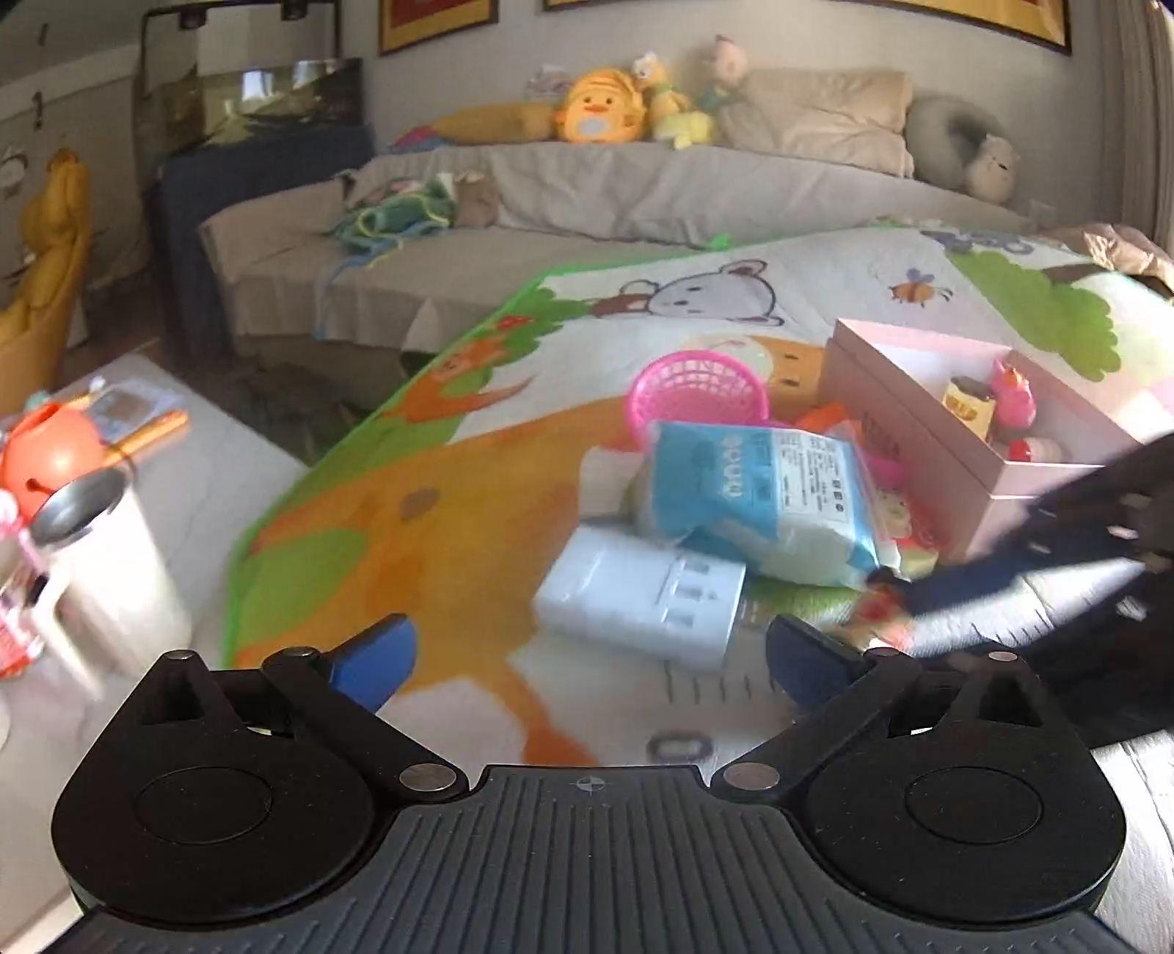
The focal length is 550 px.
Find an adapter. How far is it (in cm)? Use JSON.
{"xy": [639, 595], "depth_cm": 21.2}
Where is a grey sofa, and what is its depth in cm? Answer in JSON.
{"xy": [588, 199], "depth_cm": 138.3}
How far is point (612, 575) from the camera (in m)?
0.222
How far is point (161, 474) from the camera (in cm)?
51.9
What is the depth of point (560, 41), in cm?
136.6
